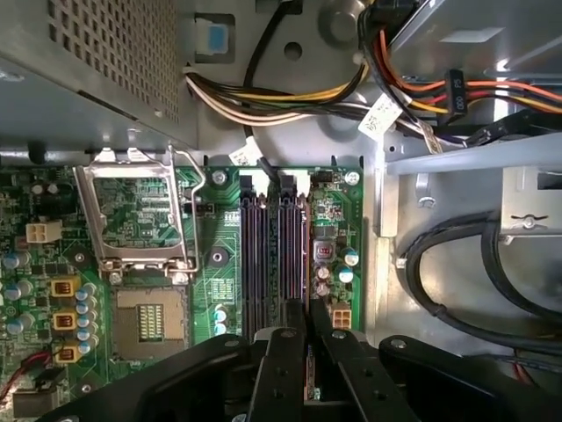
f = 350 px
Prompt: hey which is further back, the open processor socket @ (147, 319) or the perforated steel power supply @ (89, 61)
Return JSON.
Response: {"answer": "open processor socket"}

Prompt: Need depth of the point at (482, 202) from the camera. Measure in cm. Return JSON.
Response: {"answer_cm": 20.5}

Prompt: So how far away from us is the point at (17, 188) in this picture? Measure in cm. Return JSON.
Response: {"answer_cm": 18.2}

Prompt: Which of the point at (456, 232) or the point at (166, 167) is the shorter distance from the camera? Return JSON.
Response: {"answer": "point at (166, 167)"}

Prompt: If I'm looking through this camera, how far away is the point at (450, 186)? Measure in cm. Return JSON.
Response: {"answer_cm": 20.6}

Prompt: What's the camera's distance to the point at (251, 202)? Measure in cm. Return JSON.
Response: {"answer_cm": 18.2}

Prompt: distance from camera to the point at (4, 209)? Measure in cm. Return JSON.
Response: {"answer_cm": 18.3}

